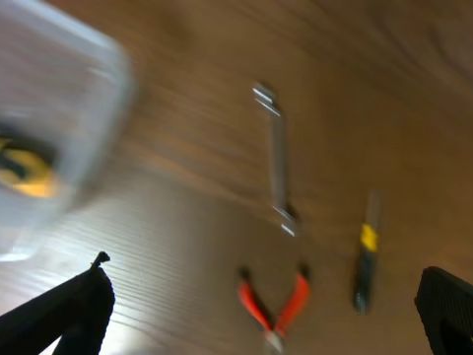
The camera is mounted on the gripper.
Operator: In standard image coordinates, is the x value of the container at pixel (40, 77) greater than half the image width?
Robot: no
Operator: If the two objects switched spots, which would shift right in the camera's view, the silver wrench at pixel (263, 94) or the yellow-and-black screwdriver at pixel (16, 162)?
Robot: the yellow-and-black screwdriver
Operator: Would a block dropped immediately to the image-left of the silver wrench at pixel (263, 94) crowd the space between the silver wrench at pixel (263, 94) and the yellow-and-black screwdriver at pixel (16, 162)?
Robot: yes
